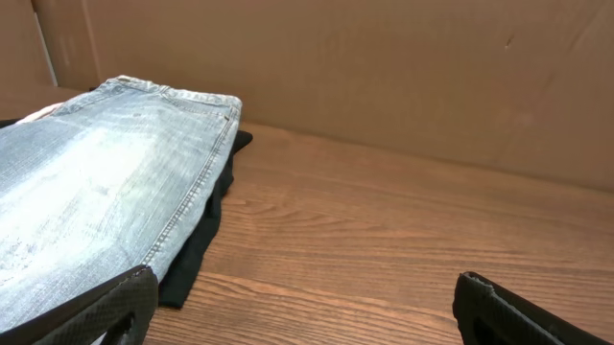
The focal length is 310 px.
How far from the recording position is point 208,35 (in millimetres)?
545

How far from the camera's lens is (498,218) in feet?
1.56

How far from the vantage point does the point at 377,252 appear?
0.36 meters

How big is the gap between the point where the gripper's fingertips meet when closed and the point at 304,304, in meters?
0.21

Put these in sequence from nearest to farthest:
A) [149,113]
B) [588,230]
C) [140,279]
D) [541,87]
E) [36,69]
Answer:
[140,279] → [149,113] → [588,230] → [541,87] → [36,69]

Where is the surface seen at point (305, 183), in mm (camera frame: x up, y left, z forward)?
(-15, 4, 467)

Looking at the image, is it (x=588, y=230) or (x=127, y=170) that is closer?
(x=127, y=170)

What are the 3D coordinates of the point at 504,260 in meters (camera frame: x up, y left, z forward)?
(-0.110, -0.249, 0.393)

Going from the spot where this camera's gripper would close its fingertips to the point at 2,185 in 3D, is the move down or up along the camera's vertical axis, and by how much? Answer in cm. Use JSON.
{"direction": "up", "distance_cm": 2.3}

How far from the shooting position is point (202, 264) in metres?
0.30

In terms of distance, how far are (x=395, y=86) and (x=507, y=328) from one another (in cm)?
53.4

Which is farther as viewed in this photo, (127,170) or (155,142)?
(155,142)

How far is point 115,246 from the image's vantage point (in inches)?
9.96

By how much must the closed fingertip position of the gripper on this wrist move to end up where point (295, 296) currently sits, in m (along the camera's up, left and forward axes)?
(-0.082, 0.012, 0.196)

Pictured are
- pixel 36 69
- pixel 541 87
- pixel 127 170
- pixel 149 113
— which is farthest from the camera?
pixel 36 69

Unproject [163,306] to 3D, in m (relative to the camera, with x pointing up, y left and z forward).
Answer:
(-0.111, 0.121, 0.258)

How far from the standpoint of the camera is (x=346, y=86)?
567 mm

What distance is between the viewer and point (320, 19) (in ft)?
1.67

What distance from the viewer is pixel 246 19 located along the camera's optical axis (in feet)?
1.71

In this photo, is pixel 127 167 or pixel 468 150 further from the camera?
pixel 468 150

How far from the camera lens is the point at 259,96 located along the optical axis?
597 mm

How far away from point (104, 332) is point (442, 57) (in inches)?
22.67

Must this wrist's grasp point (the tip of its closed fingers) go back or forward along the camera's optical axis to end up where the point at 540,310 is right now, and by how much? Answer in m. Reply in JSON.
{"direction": "back", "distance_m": 0.026}

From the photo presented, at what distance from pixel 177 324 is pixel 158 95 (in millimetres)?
332

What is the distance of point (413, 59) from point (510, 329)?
0.53m

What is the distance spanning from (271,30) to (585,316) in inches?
22.55

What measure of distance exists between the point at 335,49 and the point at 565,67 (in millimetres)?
385
